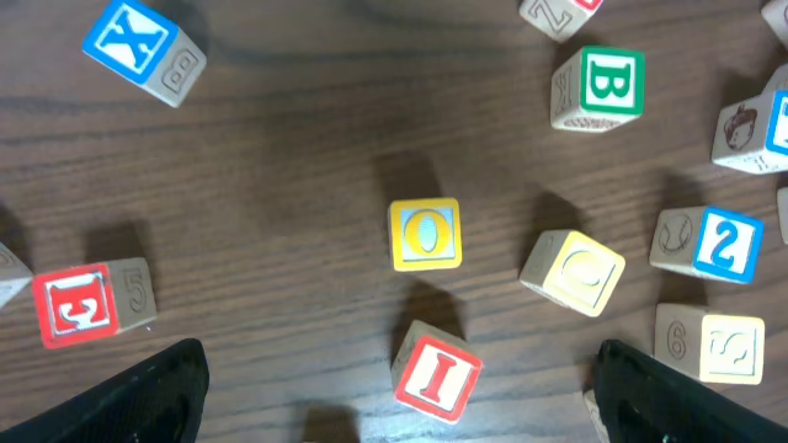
Say someone nudges the red-lettered cube at column 94, row 297 straight away from the middle of the picture. Would it slide left or right? Return JSON.
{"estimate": "left"}

In a mirror-image copy of this photo, is the yellow-faced cube at column 425, row 239 to the right or left of the red-lettered cube at column 94, row 297? Return JSON.
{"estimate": "left"}

For the green-faced cube at column 600, row 78 to come late in a sideways sweep across the picture, which side should the sweep start on, right or left? Return JSON.
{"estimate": "left"}

If this photo were mirrored horizontally, would the green-faced cube at column 600, row 78 appear to the left or right of the yellow-faced cube at column 425, row 239? Return JSON.
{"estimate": "left"}

If the photo is trimmed a little at a time from the top, which of the red-lettered cube at column 94, row 297 or the green-faced cube at column 600, row 78 gets cut off first? Return JSON.
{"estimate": "the green-faced cube"}

